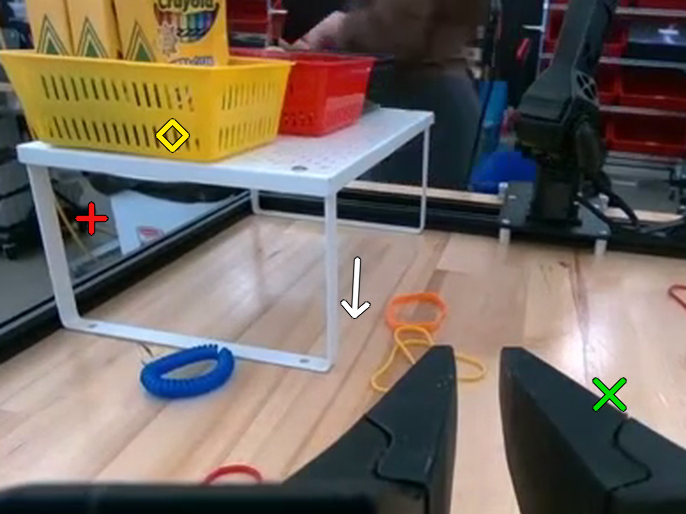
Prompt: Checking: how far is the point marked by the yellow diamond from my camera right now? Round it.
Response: 36 cm, roughly.

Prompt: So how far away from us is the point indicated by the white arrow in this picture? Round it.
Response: 47 cm or so.

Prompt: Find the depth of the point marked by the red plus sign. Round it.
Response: The point marked by the red plus sign sits about 294 cm away.

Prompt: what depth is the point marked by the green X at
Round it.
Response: The depth is 36 cm.

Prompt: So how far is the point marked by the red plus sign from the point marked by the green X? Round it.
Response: I'd say 293 cm.

